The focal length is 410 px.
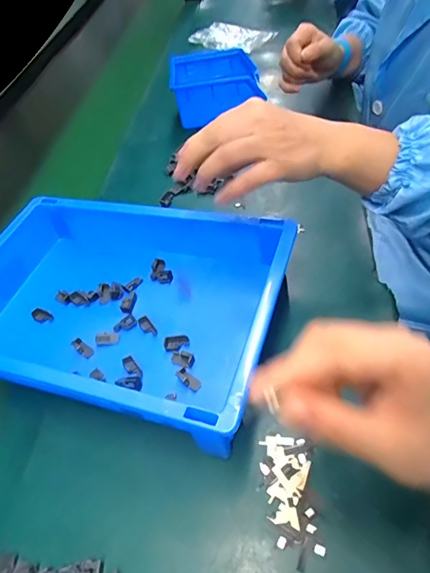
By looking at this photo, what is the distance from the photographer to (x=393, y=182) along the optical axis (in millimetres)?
347

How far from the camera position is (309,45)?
0.546 m

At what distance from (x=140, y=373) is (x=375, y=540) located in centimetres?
21.4

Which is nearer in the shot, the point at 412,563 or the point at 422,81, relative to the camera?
the point at 412,563

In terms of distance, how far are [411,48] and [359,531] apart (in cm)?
59.4

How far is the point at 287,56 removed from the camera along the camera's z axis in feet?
1.835

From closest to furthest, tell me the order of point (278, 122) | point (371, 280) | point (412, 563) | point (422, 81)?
point (412, 563) < point (278, 122) < point (371, 280) < point (422, 81)

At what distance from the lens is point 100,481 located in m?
0.322

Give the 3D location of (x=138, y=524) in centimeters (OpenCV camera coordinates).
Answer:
(-5.5, 17.1, 29.8)

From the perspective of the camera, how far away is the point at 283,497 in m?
0.299

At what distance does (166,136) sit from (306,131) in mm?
353

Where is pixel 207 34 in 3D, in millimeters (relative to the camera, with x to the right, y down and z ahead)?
(-17, -538, 885)

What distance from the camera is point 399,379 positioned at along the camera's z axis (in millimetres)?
205

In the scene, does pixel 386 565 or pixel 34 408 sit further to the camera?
pixel 34 408

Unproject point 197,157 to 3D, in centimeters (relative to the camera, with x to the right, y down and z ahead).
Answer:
(-1.4, -10.5, 33.7)

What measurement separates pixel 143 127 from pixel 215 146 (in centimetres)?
35.9

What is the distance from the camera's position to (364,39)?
66.8cm

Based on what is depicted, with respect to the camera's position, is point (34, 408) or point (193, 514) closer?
point (193, 514)

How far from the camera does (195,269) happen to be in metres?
0.436

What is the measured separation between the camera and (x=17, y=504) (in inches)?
12.49

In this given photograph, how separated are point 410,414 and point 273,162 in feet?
0.681

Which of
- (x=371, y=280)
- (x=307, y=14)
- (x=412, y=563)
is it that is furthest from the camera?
(x=307, y=14)

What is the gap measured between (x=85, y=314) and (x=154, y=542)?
8.63 inches
